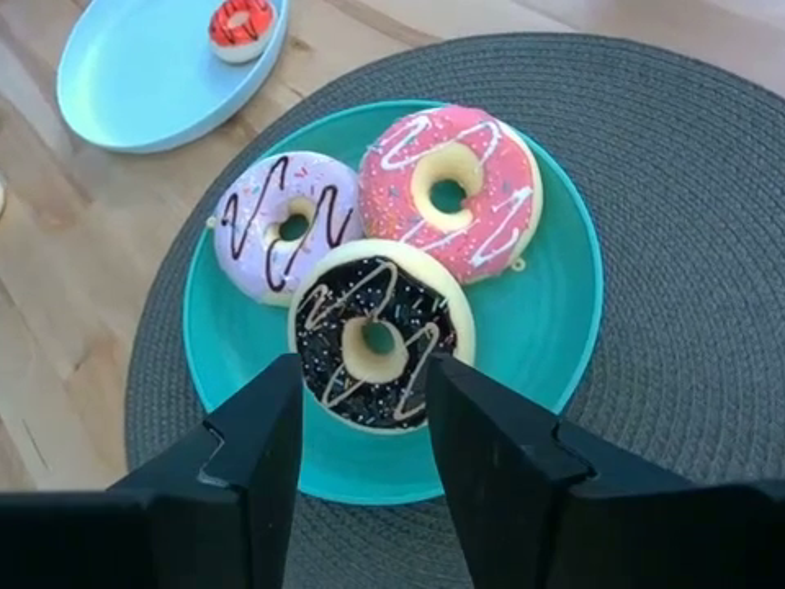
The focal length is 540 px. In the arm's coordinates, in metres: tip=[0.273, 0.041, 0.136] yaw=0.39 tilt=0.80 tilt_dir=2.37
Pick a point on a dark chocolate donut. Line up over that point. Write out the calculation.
Dark chocolate donut: at (376, 334)
Where the gripper would land: (475, 442)
Gap right in the image ≈ -0.032 m
Gap up in the image ≈ 0.042 m
Image right, in the arm's axes = (cos(yaw), sin(yaw)) = (cos(0.39), sin(0.39)) = (0.925, 0.380)
Image up, in the arm's axes = (-sin(yaw), cos(yaw)) = (-0.380, 0.925)
Move = gap right × image right + gap up × image up = -0.032 × (0.925, 0.380) + 0.042 × (-0.380, 0.925) = (-0.046, 0.027) m
Goal = tip + move = (0.273, 0.041) + (-0.046, 0.027) = (0.227, 0.068) m
Length of the move = √((-0.046)² + 0.027²) = 0.053 m
Already lined up (within 0.02 m)? 0.053 ≥ 0.02, so no
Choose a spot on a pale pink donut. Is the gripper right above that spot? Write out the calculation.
Pale pink donut: at (287, 221)
Where the gripper would land: (475, 442)
Gap right in the image ≈ -0.084 m
Gap up in the image ≈ 0.114 m
Image right, in the arm's axes = (cos(yaw), sin(yaw)) = (cos(0.39), sin(0.39)) = (0.925, 0.380)
Image up, in the arm's axes = (-sin(yaw), cos(yaw)) = (-0.380, 0.925)
Move = gap right × image right + gap up × image up = -0.084 × (0.925, 0.380) + 0.114 × (-0.380, 0.925) = (-0.121, 0.074) m
Goal = tip + move = (0.273, 0.041) + (-0.121, 0.074) = (0.152, 0.115) m
Length of the move = √((-0.121)² + 0.074²) = 0.142 m
Lined up (within 0.02 m)? 0.142 ≥ 0.02, so no
